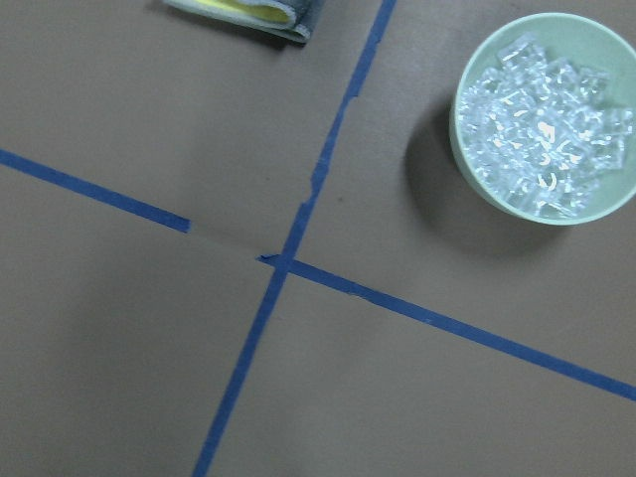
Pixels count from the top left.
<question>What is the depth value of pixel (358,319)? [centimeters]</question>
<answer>32.9 centimetres.</answer>
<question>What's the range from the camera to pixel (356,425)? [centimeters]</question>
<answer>32.5 centimetres.</answer>
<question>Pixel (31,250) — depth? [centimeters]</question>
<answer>31.6 centimetres.</answer>
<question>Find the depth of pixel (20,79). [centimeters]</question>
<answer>32.2 centimetres.</answer>
